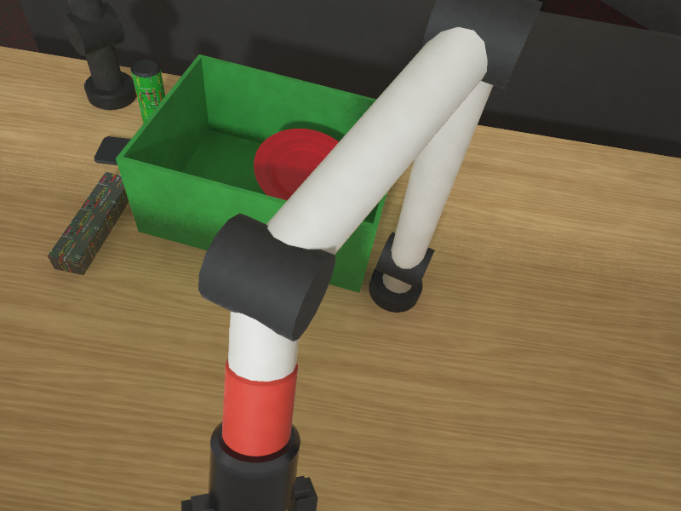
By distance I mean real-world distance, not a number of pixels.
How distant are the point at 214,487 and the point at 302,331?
5.87 inches

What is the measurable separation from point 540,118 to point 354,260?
91.7 centimetres

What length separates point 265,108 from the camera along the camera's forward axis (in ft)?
3.201

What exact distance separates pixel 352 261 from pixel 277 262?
0.476 metres

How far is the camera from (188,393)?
72.0 centimetres

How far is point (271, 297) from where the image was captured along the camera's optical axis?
0.321 m

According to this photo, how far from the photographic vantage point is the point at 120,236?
0.869 m

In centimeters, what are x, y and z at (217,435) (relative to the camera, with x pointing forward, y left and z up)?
(39.6, 9.7, -14.2)

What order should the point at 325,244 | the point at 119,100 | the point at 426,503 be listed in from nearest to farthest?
the point at 325,244, the point at 426,503, the point at 119,100

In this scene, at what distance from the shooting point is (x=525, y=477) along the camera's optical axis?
0.705 meters

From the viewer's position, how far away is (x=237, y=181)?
0.974m

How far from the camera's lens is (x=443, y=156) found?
0.507 m

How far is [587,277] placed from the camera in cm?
93.8

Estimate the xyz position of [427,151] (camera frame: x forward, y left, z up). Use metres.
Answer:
(0.513, -0.089, 0.106)

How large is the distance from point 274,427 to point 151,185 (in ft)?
1.712

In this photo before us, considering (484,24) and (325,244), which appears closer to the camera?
(325,244)

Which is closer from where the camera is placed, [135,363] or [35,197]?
[135,363]

